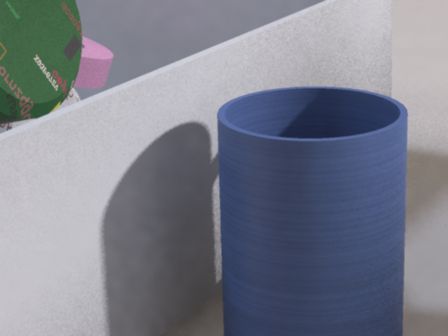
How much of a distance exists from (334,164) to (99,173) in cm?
9.5

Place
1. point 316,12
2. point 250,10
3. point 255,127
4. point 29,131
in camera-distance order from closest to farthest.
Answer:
1. point 29,131
2. point 255,127
3. point 316,12
4. point 250,10

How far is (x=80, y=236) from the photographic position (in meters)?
0.48

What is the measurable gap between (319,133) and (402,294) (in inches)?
3.22

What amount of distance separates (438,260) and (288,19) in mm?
145

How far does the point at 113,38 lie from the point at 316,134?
317 millimetres

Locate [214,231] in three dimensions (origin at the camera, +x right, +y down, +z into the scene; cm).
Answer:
(-0.5, 3.0, 57.3)

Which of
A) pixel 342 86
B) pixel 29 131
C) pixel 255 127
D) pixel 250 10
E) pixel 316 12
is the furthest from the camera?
pixel 250 10

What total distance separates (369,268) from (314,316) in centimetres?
2.9

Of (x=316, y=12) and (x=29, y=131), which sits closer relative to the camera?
(x=29, y=131)

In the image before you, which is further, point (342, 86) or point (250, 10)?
point (250, 10)

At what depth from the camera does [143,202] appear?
516mm

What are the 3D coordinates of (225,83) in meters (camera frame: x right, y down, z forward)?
(0.001, -0.039, 0.561)

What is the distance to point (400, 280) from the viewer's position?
1.666 ft

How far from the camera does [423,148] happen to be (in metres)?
0.79

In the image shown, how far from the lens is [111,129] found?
19.23 inches

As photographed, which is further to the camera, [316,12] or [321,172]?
[316,12]

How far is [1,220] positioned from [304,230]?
119mm

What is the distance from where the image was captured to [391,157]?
0.48m

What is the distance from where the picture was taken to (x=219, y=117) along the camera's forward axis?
49.6 centimetres

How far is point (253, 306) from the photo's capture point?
1.632 feet

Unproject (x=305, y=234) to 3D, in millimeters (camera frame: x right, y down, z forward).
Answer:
(32, 26, 476)

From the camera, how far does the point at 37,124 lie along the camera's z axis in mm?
448
